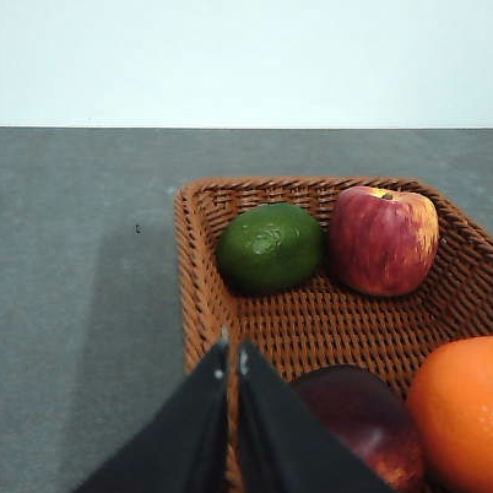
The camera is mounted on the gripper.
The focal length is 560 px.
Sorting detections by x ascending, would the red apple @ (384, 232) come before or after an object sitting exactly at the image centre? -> after
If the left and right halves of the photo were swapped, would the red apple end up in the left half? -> yes
